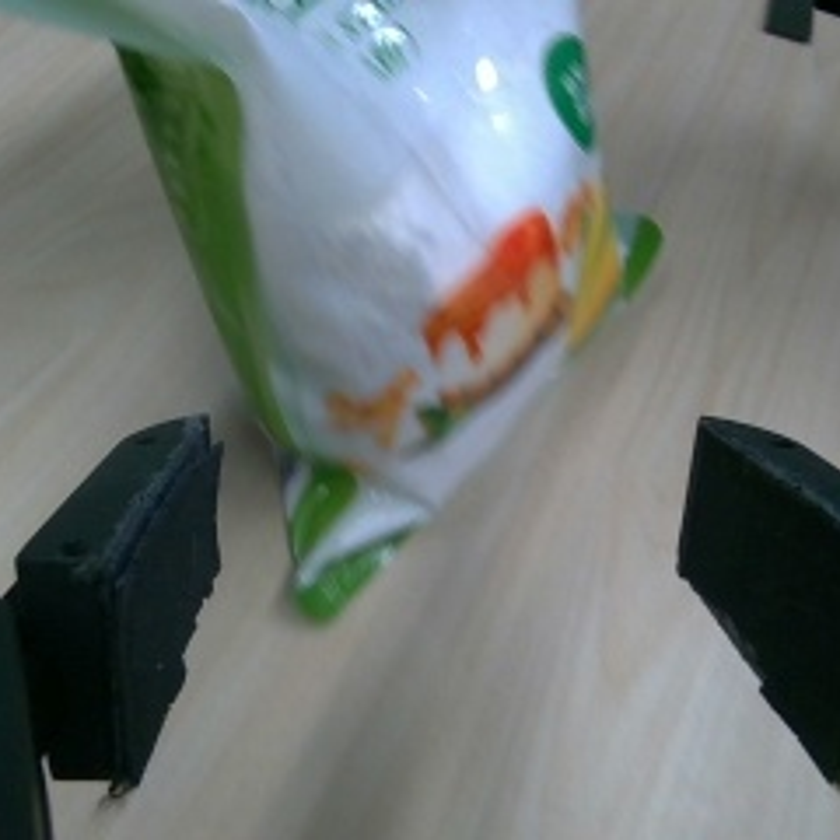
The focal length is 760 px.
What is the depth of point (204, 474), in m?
0.094
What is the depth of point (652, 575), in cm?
18.2
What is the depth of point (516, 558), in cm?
18.1
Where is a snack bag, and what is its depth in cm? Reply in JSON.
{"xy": [372, 127], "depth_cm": 13.4}
